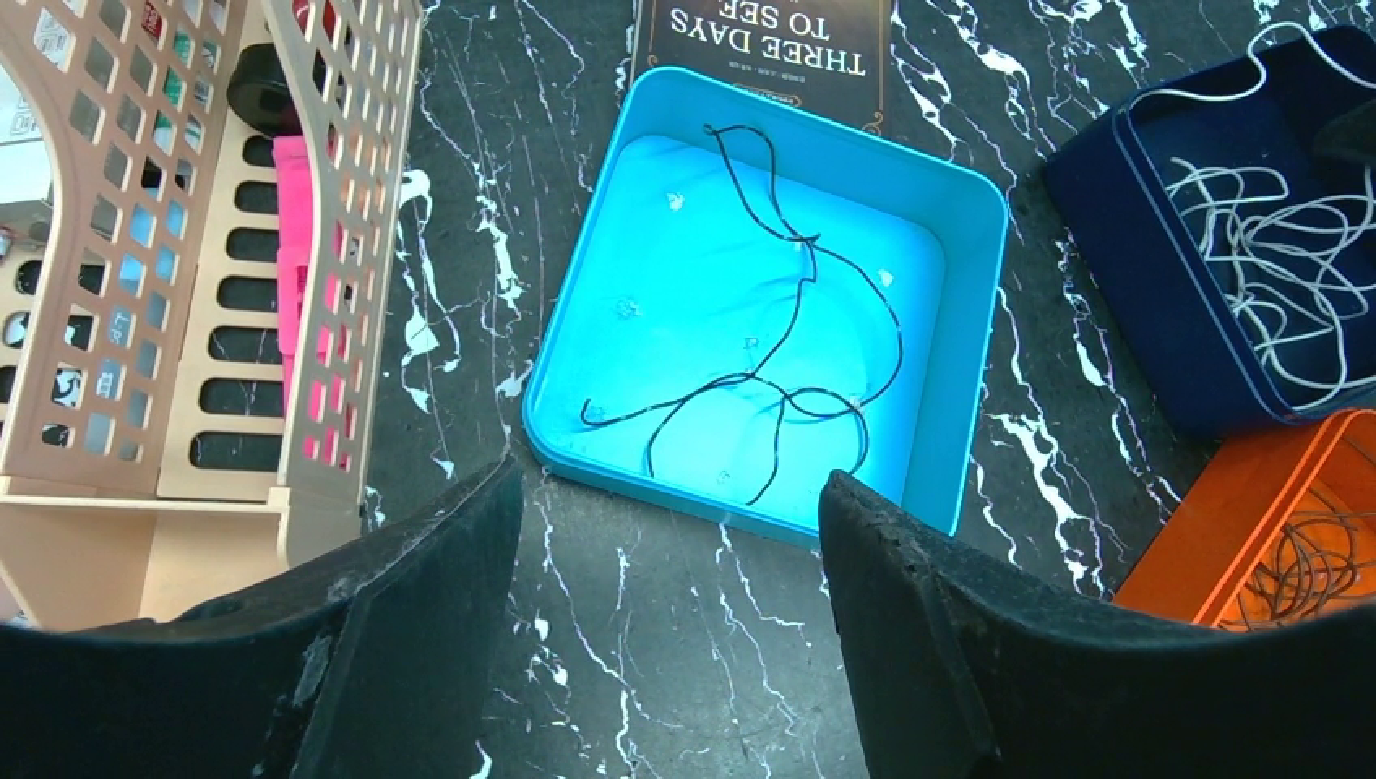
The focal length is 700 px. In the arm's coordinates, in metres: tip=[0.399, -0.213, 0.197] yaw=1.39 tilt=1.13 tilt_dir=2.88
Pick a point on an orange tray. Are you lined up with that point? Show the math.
Orange tray: pixel (1292, 474)
Where the gripper would land if lowered straight down: (601, 528)
Error right in the picture ≈ 0.317 m
Error up in the picture ≈ 0.025 m
Picture right, in the arm's axes = (cos(yaw), sin(yaw)) = (cos(1.39), sin(1.39)) = (0.180, 0.984)
Picture up, in the arm's axes = (-sin(yaw), cos(yaw)) = (-0.984, 0.180)
Move = error right × picture right + error up × picture up = 0.317 × (0.180, 0.984) + 0.025 × (-0.984, 0.180) = (0.032, 0.316) m
Goal = tip + move = (0.399, -0.213) + (0.032, 0.316) = (0.431, 0.103) m
Distance to move = √(0.032² + 0.316²) = 0.318 m
Lined up (within 0.02 m)? 0.318 ≥ 0.02, so no
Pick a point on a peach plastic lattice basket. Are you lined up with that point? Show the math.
Peach plastic lattice basket: pixel (140, 534)
Where the gripper would land if lowered straight down: (601, 528)
Error right in the picture ≈ -0.185 m
Error up in the picture ≈ -0.006 m
Picture right, in the arm's axes = (cos(yaw), sin(yaw)) = (cos(1.39), sin(1.39)) = (0.180, 0.984)
Picture up, in the arm's axes = (-sin(yaw), cos(yaw)) = (-0.984, 0.180)
Move = error right × picture right + error up × picture up = -0.185 × (0.180, 0.984) + (-0.006) × (-0.984, 0.180) = (-0.027, -0.183) m
Goal = tip + move = (0.399, -0.213) + (-0.027, -0.183) = (0.372, -0.396) m
Distance to move = √((-0.027)² + (-0.183)²) = 0.185 m
Lined up (within 0.02 m)? 0.185 ≥ 0.02, so no
